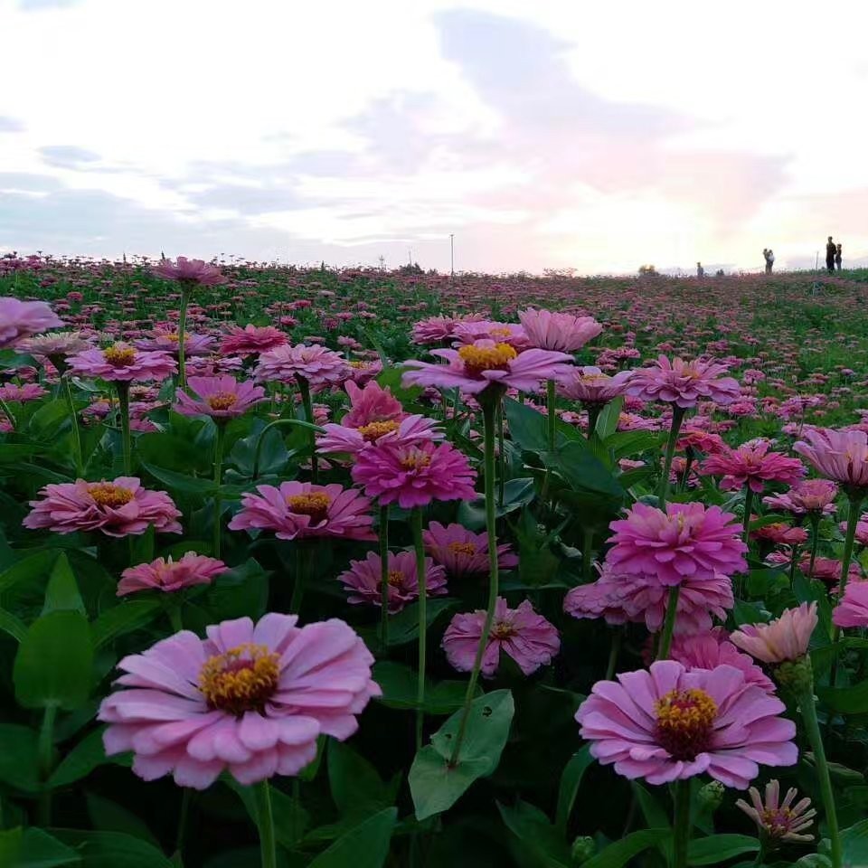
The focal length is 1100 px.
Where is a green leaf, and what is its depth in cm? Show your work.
Location: (54, 662)
Opposite edges: (42, 707), (70, 612)
Size in the image = √((70 − 42)² + (707 − 612)²) = 99 px
Physical size ≈ 4.0 cm
Distance = focal length × physical size ÷ size in the image = 1100 × 4.0 ÷ 99 = 44.4 cm
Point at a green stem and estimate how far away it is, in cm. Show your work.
Location: (495, 562)
Opposite edges: (456, 764), (498, 392)
Size in the image = √((498 − 456)² + (764 − 392)²) = 374 px
Physical size ≈ 16.1 cm
Distance = focal length × physical size ÷ size in the image = 1100 × 16.1 ÷ 374 = 47.4 cm
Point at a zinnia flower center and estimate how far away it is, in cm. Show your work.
Location: (240, 678)
Opposite edges: (203, 694), (279, 664)
Size in the image = √((279 − 203)² + (694 − 664)²) = 82 px
Physical size ≈ 2.6 cm
Distance = focal length × physical size ÷ size in the image = 1100 × 2.6 ÷ 82 = 34.9 cm
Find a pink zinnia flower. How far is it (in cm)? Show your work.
Location: (239, 699)
Opposite edges: (104, 731), (372, 662)
Size in the image = √((372 − 104)² + (731 − 662)²) = 277 px
Physical size ≈ 8.9 cm
Distance = focal length × physical size ÷ size in the image = 1100 × 8.9 ÷ 277 = 35.3 cm
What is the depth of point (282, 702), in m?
0.35
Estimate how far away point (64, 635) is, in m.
0.44
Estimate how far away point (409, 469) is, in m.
0.49
